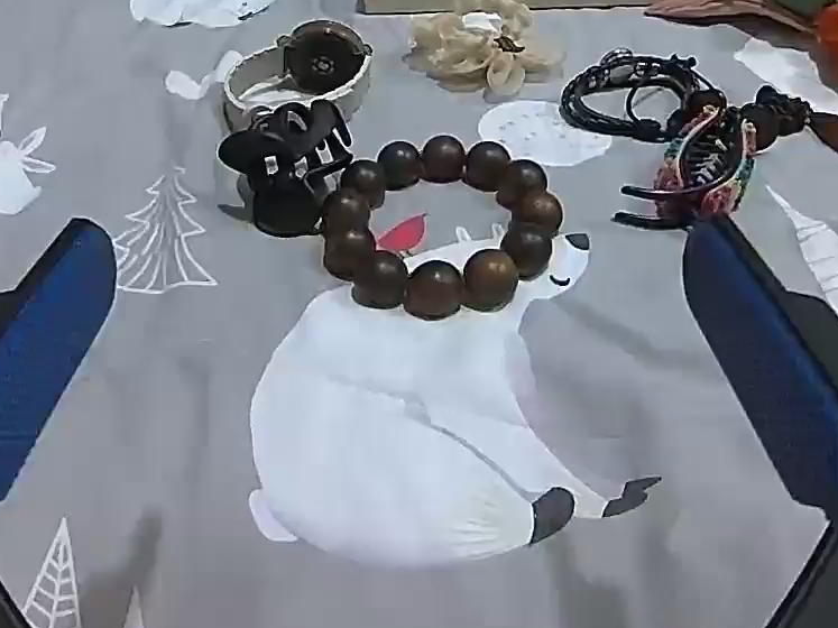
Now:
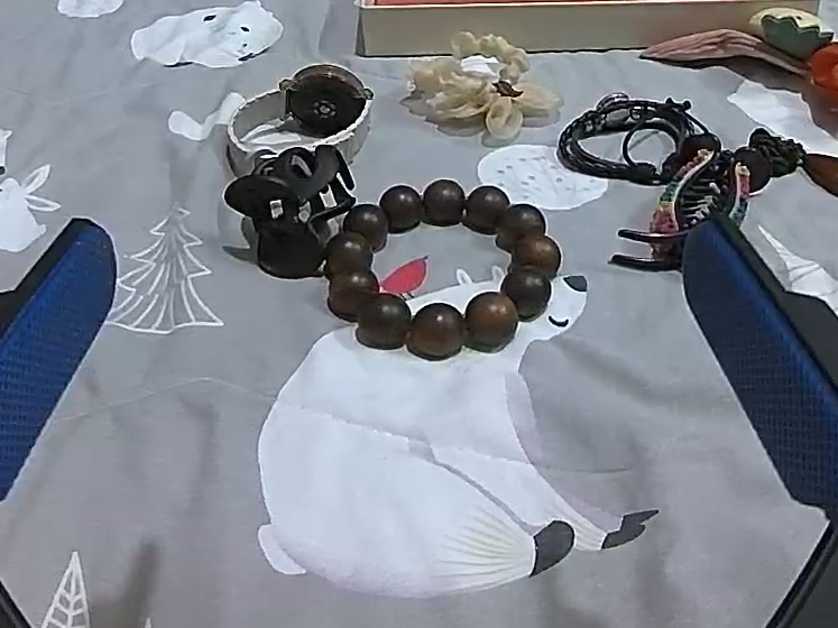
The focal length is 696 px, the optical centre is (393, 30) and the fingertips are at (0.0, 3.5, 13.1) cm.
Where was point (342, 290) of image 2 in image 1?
[338, 247]
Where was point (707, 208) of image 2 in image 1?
[712, 165]
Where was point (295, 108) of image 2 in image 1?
[293, 64]
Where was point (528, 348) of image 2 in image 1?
[529, 307]
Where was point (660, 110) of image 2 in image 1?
[664, 66]
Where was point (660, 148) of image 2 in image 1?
[664, 105]
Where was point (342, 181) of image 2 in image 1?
[339, 137]
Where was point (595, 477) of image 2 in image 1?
[596, 442]
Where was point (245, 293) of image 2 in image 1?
[239, 251]
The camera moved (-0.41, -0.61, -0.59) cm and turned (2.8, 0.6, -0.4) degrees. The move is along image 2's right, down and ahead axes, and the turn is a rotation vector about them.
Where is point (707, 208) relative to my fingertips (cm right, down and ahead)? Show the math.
In image 1: (712, 165)
Lens distortion: too large to triangulate
Estimated depth: about 26.5 cm
Right of the camera: about 13.2 cm
Down from the camera: about 7.5 cm
From the fingertips = (right, down, depth) - fingertips = (13.2, 7.5, 26.5) - (0.0, 3.5, 13.1) = (13.2, 4.0, 13.4) cm
Would the fingertips close on that exact spot? no
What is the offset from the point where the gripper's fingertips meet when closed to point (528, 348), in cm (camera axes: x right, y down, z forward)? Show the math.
In image 1: (529, 307)
Lens distortion: too large to triangulate
Estimated depth: about 22.7 cm
Right of the camera: about 4.8 cm
Down from the camera: about 11.4 cm
From the fingertips = (right, down, depth) - fingertips = (4.8, 11.4, 22.7) - (0.0, 3.5, 13.1) = (4.8, 7.9, 9.6) cm
Would the fingertips close on that exact spot? no
